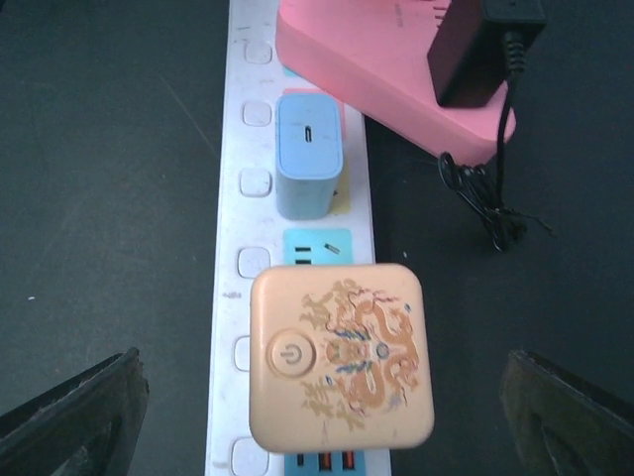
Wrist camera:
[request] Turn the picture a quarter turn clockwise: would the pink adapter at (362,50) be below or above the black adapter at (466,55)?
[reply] above
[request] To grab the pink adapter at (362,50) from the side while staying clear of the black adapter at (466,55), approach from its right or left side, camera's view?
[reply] left
